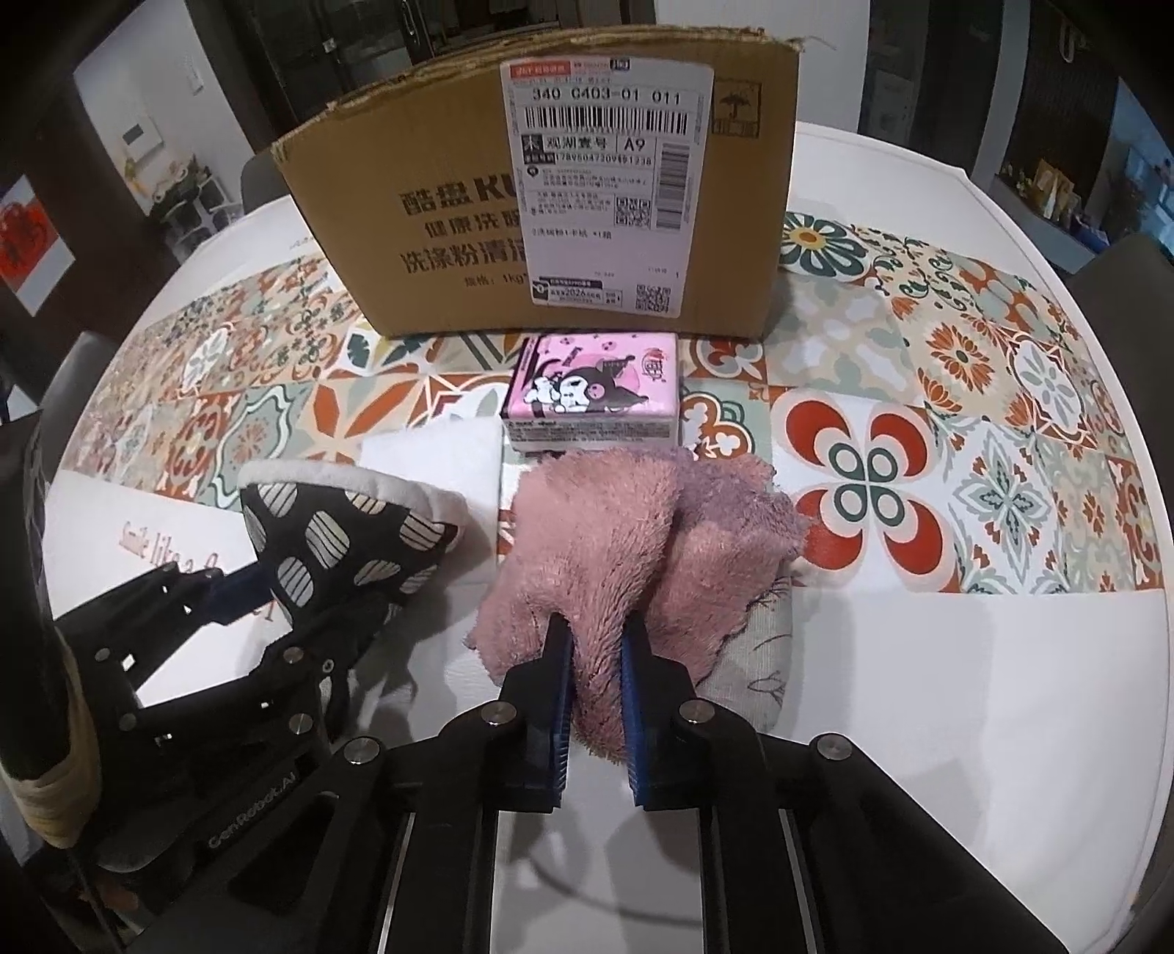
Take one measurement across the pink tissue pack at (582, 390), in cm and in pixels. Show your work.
True size: about 6.8 cm
Edge pixels: (507, 393), (677, 387)
Size in the image = sqrt((677 - 507)^2 + (393 - 387)^2) = 170 px
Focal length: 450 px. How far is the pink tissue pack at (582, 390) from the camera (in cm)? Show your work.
Distance = focal length * true size / size in the image = 450 * 6.8 / 170 = 18.0 cm
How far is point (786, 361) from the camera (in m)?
0.203
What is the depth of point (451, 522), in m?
0.149
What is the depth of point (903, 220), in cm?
26.0
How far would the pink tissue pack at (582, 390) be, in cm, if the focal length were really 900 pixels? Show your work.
Distance = focal length * true size / size in the image = 900 * 6.8 / 170 = 36.0 cm
